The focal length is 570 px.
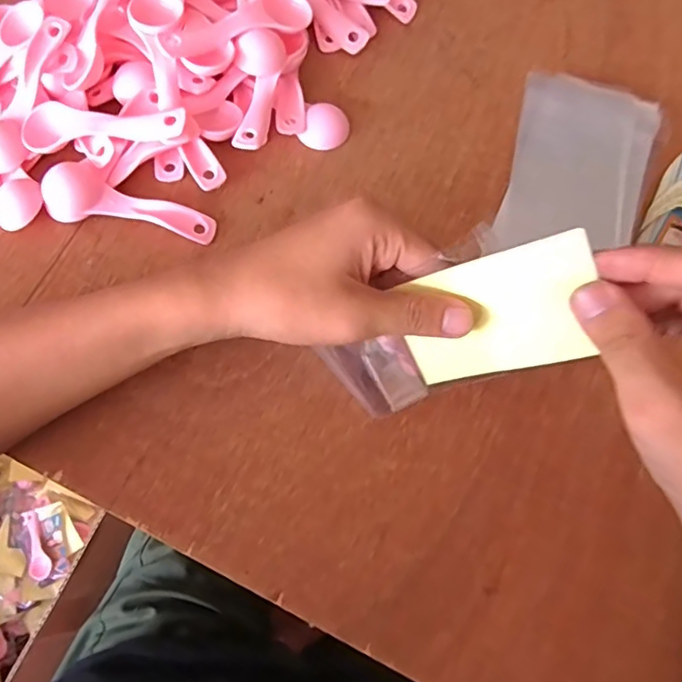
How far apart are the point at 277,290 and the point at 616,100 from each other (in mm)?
325

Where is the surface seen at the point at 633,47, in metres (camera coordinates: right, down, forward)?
(0.220, -0.227, 0.481)

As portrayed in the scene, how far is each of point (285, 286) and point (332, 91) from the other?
230mm

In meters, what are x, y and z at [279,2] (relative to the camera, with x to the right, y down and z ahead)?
(-0.046, -0.238, 0.403)

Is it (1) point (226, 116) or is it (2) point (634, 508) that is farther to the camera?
(1) point (226, 116)

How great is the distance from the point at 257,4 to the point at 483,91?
177 millimetres

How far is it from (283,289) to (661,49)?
0.40 meters

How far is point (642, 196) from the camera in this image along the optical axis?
1.375 ft

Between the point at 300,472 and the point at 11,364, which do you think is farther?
the point at 300,472

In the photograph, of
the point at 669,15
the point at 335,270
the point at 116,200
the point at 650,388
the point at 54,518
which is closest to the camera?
the point at 650,388

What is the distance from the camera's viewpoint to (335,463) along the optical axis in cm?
33.1

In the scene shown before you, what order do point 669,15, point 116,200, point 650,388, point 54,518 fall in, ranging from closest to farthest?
point 650,388 < point 116,200 < point 669,15 < point 54,518

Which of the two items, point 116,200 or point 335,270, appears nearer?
point 335,270

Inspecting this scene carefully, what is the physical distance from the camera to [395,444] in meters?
0.34

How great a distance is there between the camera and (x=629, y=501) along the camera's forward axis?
0.34 m

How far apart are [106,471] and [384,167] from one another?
0.27m

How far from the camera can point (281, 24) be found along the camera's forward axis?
0.40 m

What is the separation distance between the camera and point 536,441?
350mm

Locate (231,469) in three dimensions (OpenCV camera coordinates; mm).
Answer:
(-65, 75, 323)

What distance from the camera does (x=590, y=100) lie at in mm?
443

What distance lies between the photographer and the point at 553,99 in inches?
17.20

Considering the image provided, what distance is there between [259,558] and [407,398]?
121mm

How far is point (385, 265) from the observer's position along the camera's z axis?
0.931ft
